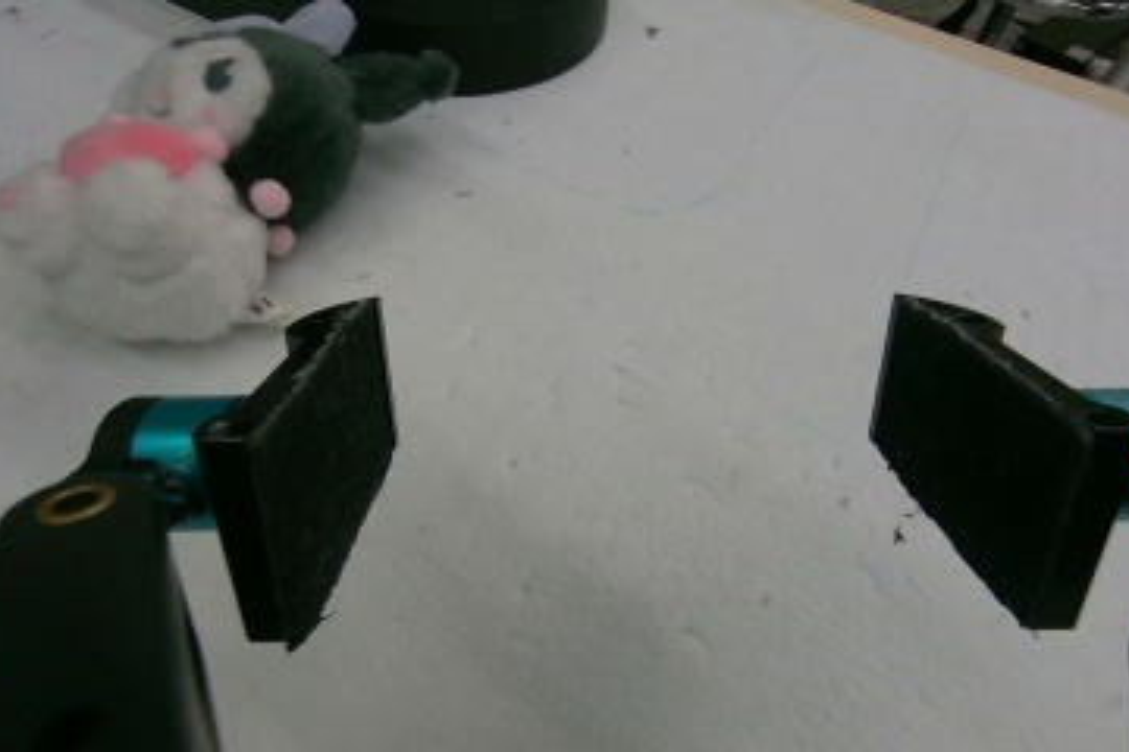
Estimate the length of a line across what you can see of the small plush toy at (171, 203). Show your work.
Physical size ~ 9.9 cm
Endpoints: (65, 310), (325, 50)
Apparent size = sqrt((325 - 65)**2 + (310 - 50)**2) = 368 px
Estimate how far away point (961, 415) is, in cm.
9.1
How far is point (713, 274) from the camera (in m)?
0.23
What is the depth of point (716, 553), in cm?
16.5
